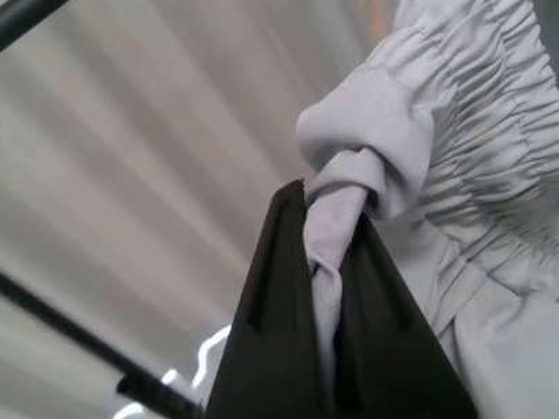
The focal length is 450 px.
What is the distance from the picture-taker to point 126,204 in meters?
1.166

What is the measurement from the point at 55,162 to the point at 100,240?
0.245 m

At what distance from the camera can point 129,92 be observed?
1.045 m

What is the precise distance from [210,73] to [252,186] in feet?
1.155

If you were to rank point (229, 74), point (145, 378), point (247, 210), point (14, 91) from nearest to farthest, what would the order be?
point (145, 378), point (14, 91), point (229, 74), point (247, 210)

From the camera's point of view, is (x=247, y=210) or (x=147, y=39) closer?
(x=147, y=39)

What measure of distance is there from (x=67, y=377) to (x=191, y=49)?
1.035 m

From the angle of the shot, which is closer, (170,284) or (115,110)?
(115,110)

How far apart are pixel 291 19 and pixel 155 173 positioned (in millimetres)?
521

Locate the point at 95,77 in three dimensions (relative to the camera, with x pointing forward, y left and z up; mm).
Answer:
(999, 420, 301)

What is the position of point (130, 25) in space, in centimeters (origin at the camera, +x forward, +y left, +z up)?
(98.1, 33.3, 41.2)

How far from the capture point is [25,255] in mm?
1099

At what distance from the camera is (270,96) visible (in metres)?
1.185

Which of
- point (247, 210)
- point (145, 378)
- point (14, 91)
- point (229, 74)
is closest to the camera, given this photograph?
point (145, 378)

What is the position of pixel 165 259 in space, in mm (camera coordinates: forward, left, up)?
(1289, 335, -146)

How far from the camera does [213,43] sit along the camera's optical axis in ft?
3.487

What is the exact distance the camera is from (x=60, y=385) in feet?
4.384

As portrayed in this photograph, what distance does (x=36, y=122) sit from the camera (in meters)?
0.989

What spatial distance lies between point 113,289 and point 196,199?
35.5cm

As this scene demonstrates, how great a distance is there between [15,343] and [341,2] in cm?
127.2

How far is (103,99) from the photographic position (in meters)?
1.026

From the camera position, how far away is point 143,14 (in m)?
0.978

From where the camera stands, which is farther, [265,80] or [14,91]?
[265,80]
